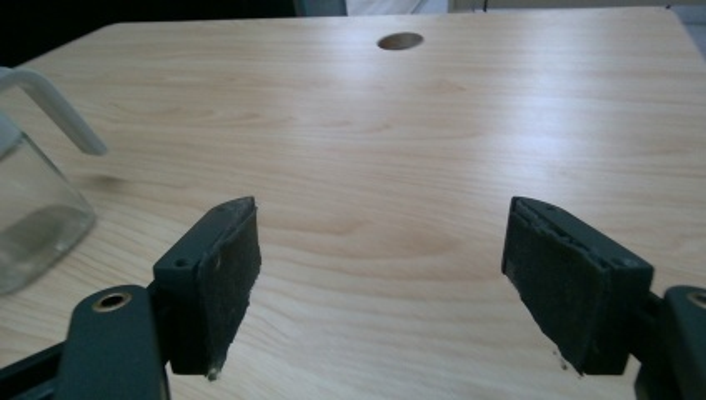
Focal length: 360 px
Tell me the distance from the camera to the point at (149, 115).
around 0.343m
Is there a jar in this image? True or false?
true
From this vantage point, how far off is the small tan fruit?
I can't find the small tan fruit in this picture.
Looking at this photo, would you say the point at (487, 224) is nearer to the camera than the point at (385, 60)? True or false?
true
